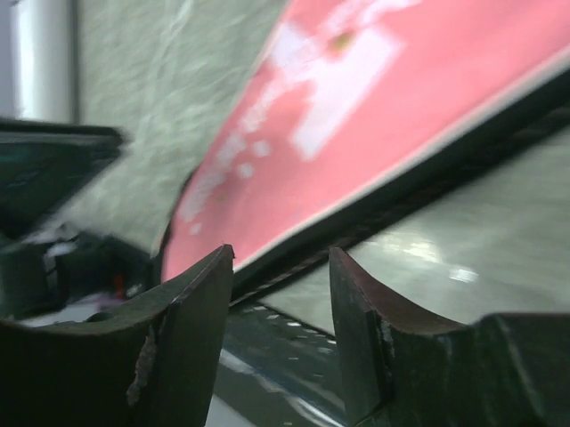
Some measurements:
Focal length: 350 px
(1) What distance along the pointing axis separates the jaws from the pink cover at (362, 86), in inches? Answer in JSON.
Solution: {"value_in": 4.0}
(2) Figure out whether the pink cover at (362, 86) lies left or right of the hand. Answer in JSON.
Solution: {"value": "right"}
